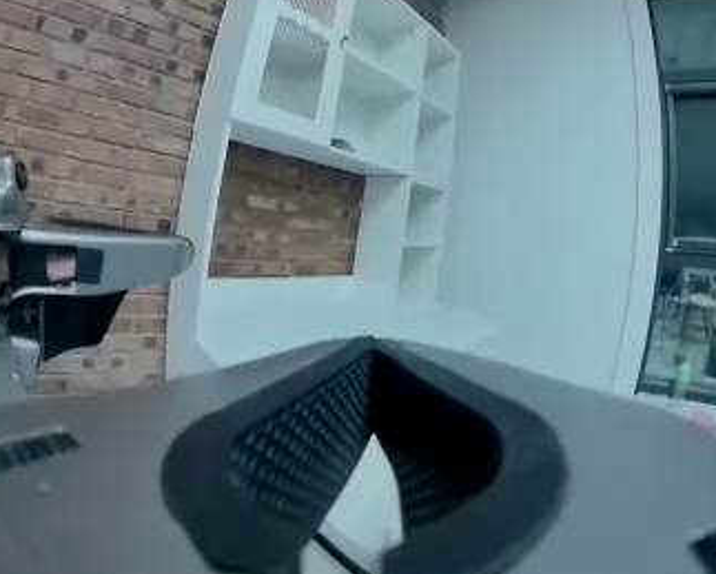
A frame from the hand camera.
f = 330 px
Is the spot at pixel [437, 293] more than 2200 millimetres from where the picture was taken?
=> nope
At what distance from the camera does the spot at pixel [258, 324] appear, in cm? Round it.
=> About 87 centimetres.
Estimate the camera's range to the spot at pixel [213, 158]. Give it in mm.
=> 698 millimetres.
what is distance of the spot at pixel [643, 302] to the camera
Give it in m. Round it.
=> About 1.09 metres from the camera.
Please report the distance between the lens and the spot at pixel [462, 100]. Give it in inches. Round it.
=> Roughly 59 inches from the viewpoint.
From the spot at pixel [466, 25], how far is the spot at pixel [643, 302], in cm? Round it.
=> Best guess: 166 centimetres.
